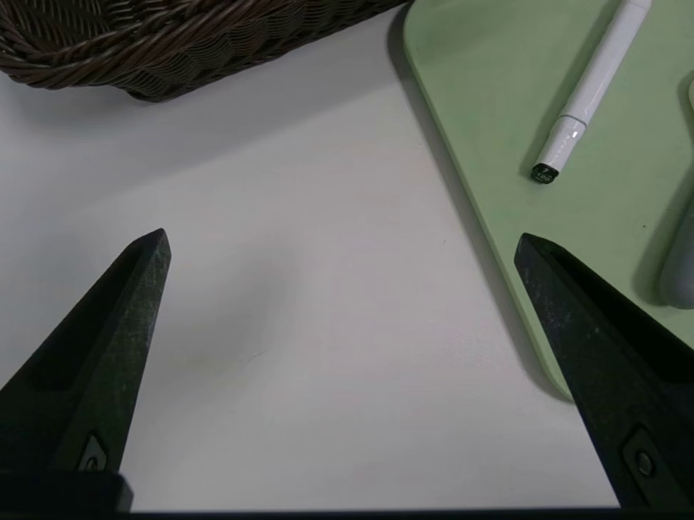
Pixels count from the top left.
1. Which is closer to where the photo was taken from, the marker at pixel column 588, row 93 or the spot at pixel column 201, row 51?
The spot at pixel column 201, row 51 is in front.
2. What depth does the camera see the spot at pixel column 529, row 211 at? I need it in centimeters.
It's 28.2 cm away.
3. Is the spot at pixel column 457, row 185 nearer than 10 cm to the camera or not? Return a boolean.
False
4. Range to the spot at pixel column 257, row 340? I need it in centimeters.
Roughly 26.9 cm from the viewpoint.
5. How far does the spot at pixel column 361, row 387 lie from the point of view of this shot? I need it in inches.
Approximately 10.4 in.
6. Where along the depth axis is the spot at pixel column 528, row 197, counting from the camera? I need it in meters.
0.283 m, roughly.
